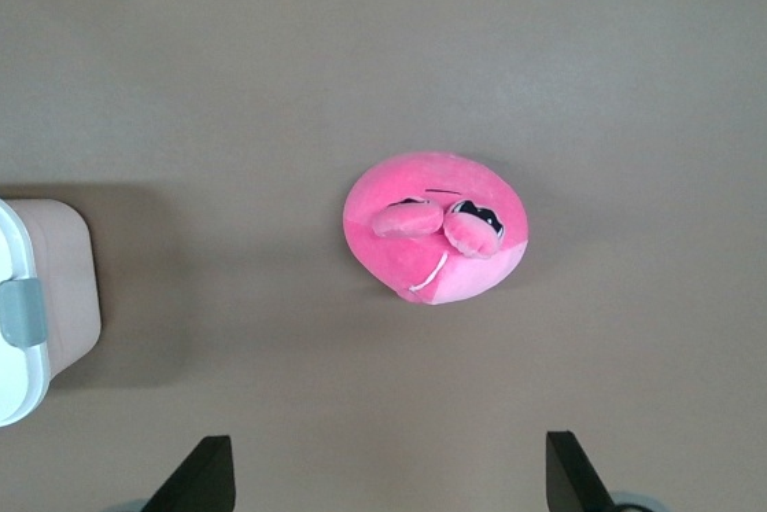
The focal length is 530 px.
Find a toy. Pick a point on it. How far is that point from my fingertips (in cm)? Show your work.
Where the fingertips would meet: pixel (391, 442), depth ≈ 16.4 cm
Toy: pixel (437, 227), depth ≈ 45.0 cm
Forward = object depth - fingertip depth = 45.0 - 16.4 = 28.6 cm
Right of the fingertips ≈ 2.0 cm
Down from the fingertips ≈ -7.8 cm
Total distance = √(forward² + right² + down²) = √(28.6² + 2.0² + (-7.8)²) = 29.7 cm
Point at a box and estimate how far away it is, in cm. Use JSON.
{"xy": [25, 316], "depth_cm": 50.0}
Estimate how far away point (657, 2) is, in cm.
58.0
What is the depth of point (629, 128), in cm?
60.4
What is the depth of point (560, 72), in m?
0.596
